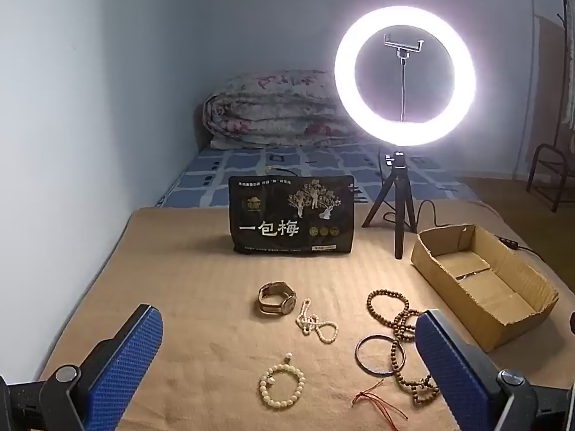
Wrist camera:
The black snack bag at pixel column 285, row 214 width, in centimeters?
roughly 15 centimeters
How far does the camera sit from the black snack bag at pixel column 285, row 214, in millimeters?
It's about 586 millimeters away.
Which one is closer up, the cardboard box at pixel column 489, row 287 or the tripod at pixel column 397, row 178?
The nearer one is the cardboard box.
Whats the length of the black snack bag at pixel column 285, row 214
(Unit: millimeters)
Probably 235 millimeters.
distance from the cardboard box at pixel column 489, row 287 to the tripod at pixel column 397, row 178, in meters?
Straight line: 0.28 meters.
